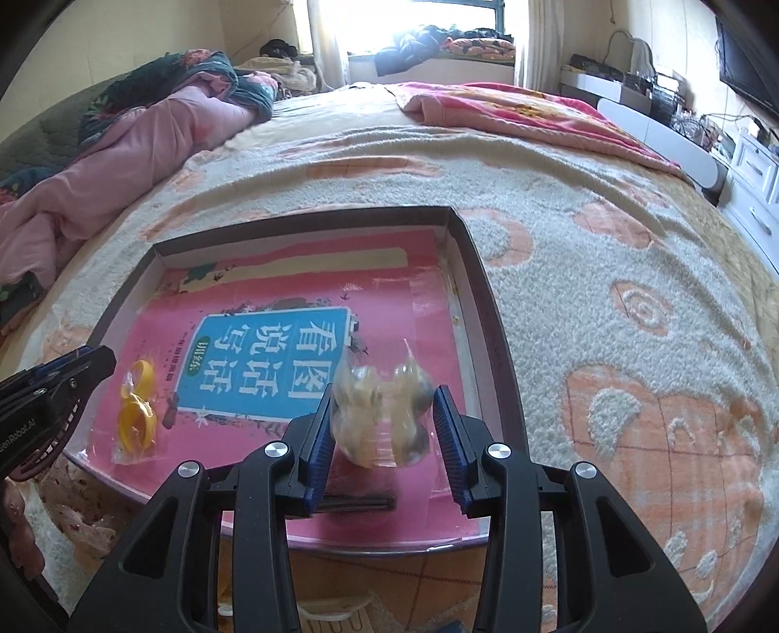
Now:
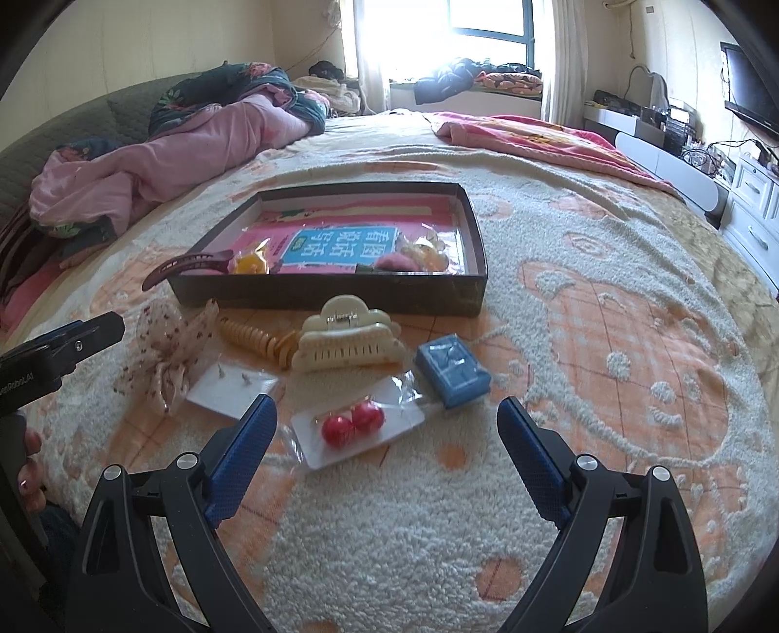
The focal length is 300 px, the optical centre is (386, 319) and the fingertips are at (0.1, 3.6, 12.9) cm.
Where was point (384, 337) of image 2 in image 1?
out of view
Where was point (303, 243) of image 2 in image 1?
[203, 357]
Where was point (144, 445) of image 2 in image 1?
out of view
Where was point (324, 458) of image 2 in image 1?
out of view
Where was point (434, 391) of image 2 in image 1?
out of view
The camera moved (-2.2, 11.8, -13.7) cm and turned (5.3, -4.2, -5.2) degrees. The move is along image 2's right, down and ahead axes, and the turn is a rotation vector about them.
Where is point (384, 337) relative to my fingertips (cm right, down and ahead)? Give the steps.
Match in image 1: out of view, so can't triangulate
Depth by eye ≈ 18.7 cm
Right of the camera = (x - centre x) * depth / focal length = (384 - 386) * 18.7 / 300 = -0.1 cm
Down from the camera = (y - centre y) * depth / focal length = (337 - 319) * 18.7 / 300 = 1.1 cm
Offset = (right, down, depth) - fingertips = (-0.1, 1.1, 18.7) - (0.1, 3.6, 12.9) = (-0.2, -2.5, 5.8) cm
Is that point where the fingertips would close? no
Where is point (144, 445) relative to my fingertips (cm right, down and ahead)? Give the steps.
Match in image 1: out of view, so can't triangulate
Depth by eye ≈ 14.4 cm
Right of the camera ≈ -17.0 cm
Down from the camera ≈ 8.9 cm
Offset = (right, down, depth) - fingertips = (-17.0, 8.9, 14.4) - (0.1, 3.6, 12.9) = (-17.1, 5.3, 1.5) cm
Is that point where the fingertips would close? no
